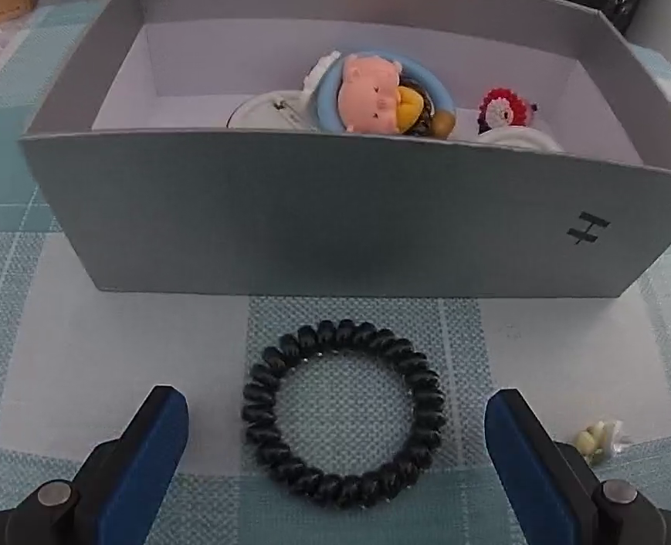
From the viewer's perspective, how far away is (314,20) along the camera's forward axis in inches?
6.23

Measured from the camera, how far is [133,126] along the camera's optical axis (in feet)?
0.51

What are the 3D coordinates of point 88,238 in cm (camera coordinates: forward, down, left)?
(11.1, -0.9, 6.4)

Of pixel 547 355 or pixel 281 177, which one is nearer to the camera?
pixel 281 177

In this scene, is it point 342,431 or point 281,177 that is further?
point 342,431

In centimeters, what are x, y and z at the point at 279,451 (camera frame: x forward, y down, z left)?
(11.0, 4.3, 1.4)

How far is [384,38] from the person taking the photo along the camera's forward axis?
0.543ft

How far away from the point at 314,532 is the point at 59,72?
0.13 metres

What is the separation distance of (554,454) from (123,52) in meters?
0.17

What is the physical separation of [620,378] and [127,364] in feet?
0.50

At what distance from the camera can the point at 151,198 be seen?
100 millimetres

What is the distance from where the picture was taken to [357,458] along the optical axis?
11.6 cm

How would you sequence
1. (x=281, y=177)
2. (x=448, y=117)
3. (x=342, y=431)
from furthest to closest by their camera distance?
1. (x=448, y=117)
2. (x=342, y=431)
3. (x=281, y=177)

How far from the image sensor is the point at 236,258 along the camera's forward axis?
4.77 inches

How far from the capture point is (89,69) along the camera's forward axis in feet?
0.37

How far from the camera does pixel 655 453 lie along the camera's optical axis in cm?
12.0

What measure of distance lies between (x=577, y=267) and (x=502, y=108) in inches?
3.03

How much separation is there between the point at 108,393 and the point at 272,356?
0.05 meters

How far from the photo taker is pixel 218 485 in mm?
108

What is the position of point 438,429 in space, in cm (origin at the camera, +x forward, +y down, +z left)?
(12.2, 4.2, -2.8)

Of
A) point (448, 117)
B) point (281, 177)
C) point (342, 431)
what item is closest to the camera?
point (281, 177)

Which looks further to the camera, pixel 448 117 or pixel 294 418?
pixel 448 117

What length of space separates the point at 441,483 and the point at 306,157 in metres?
0.09
